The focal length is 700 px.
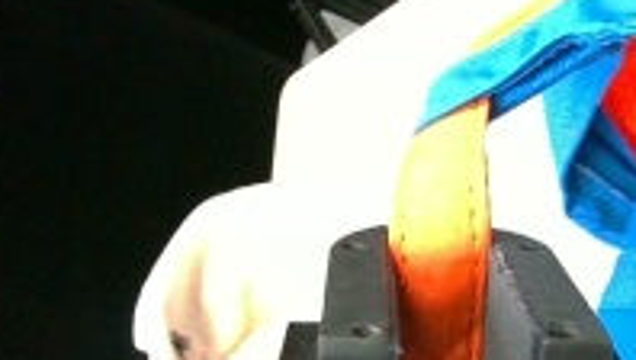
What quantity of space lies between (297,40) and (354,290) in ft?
5.532

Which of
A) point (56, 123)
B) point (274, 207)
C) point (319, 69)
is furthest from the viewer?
point (56, 123)

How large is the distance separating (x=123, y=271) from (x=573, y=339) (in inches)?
53.04

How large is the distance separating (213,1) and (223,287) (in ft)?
4.844

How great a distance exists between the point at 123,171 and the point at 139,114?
0.129 metres

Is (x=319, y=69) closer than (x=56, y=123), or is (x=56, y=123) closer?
(x=319, y=69)

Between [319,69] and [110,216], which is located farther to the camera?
[110,216]

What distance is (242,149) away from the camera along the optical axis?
1.589 m

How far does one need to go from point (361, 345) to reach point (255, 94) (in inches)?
62.84

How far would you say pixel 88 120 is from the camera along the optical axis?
54.49 inches

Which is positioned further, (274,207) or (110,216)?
(110,216)

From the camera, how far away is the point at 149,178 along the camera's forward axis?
1432mm

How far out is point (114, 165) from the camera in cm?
139.4

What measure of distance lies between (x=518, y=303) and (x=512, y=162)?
370mm

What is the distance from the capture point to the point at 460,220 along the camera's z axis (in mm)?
108

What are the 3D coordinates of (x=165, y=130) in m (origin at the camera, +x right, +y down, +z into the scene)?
(-0.311, -0.099, 1.484)

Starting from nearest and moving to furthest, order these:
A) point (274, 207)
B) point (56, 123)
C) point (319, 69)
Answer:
1. point (274, 207)
2. point (319, 69)
3. point (56, 123)

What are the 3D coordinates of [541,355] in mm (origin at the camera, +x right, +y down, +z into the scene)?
(24, 19, 73)

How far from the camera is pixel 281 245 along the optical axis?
0.235 meters

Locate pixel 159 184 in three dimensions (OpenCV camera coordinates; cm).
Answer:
(-31.7, 1.3, 144.1)

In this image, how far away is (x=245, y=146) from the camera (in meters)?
1.599

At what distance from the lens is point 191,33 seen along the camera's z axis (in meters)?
1.578

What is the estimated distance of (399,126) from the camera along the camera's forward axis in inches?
21.68
